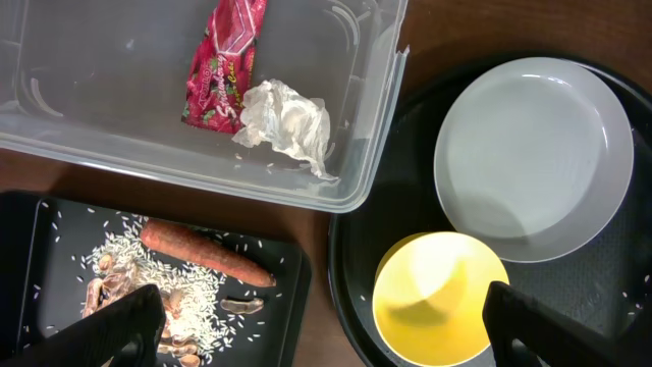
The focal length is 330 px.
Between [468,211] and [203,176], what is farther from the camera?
[468,211]

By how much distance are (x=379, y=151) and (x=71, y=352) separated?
0.183 m

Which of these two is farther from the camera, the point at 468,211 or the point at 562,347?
the point at 468,211

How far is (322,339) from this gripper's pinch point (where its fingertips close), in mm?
266

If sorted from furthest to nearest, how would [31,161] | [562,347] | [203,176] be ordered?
[31,161] → [203,176] → [562,347]

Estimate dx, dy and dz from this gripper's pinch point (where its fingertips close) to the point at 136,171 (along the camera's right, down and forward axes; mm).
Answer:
(-123, -42, 119)

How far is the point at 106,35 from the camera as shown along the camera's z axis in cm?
29.1

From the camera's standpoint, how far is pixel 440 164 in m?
0.306

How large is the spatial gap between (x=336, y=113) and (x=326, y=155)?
0.040 meters

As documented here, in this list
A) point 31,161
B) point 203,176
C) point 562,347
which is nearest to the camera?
point 562,347

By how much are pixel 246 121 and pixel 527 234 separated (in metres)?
0.289

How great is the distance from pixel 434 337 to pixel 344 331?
8.5 centimetres

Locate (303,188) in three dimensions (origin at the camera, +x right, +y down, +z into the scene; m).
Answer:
(-0.020, 0.003, 0.288)

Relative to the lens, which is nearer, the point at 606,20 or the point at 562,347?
the point at 562,347

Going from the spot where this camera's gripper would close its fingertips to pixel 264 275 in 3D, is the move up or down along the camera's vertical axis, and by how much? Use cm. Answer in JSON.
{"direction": "down", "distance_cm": 5.0}

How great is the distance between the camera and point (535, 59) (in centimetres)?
29.6

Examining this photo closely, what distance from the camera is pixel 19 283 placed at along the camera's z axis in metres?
0.305

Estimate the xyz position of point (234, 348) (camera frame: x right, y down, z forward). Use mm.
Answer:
(-90, 161, 324)

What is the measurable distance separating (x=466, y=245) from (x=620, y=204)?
0.181 meters

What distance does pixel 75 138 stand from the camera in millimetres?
294

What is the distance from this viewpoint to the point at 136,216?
1.009ft

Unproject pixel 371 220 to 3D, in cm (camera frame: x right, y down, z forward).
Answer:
(4.3, 3.5, 32.0)

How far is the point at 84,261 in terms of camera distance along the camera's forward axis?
1.011 feet

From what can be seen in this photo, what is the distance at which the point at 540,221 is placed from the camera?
32.5 centimetres

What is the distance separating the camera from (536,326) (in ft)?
0.240

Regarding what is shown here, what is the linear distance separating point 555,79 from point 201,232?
14.22 inches

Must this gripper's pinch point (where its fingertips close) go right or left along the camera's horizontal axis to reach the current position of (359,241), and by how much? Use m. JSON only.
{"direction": "right", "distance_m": 0.032}
